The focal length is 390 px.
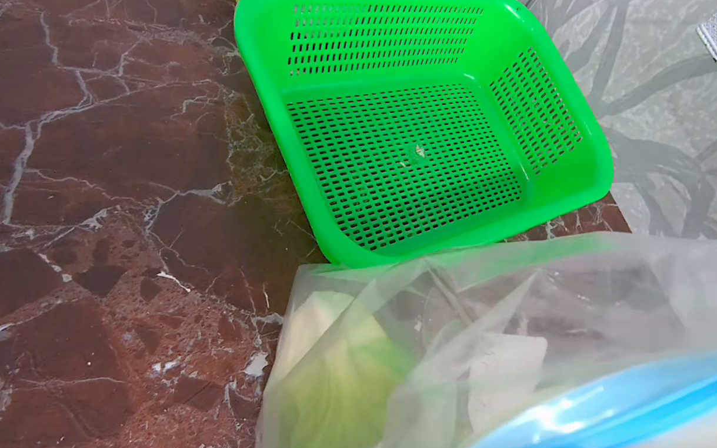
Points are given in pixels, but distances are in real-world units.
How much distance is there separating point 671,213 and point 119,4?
2.415ft

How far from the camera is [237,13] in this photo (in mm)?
335

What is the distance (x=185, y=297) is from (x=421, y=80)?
1.215 ft

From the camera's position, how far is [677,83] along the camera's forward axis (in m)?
0.543

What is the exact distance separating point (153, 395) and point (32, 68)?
0.275m

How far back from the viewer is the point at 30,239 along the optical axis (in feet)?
1.005

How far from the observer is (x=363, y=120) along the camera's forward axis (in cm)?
45.8

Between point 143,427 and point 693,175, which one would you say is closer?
point 143,427

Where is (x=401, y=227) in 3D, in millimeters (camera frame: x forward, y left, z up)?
(418, -47, -5)

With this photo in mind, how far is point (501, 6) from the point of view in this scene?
489mm

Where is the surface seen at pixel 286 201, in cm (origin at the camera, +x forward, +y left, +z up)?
(39.1, 6.7, 1.8)

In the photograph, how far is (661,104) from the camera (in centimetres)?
56.1

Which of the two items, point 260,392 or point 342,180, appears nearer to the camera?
point 260,392

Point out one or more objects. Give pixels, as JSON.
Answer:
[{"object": "blue zip strip", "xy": [615, 421]}]

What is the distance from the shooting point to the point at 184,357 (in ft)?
1.003

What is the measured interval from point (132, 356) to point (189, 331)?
0.041m

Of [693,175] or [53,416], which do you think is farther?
[693,175]

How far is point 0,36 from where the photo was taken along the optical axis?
363 mm
